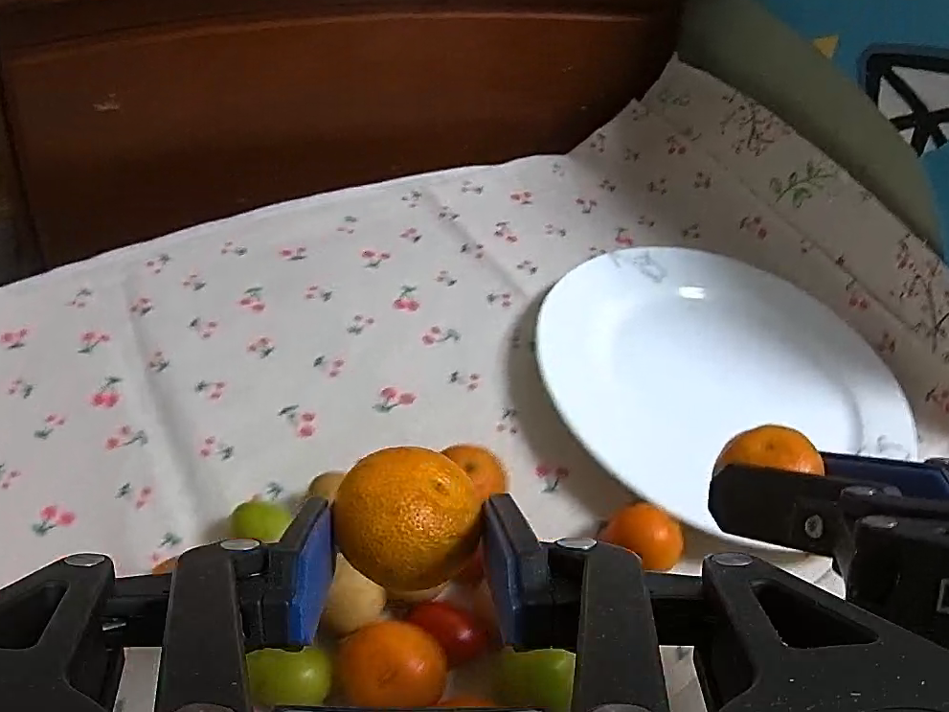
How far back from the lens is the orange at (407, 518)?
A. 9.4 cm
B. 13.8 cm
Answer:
B
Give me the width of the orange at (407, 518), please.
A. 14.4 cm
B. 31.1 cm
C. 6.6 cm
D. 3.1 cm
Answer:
D
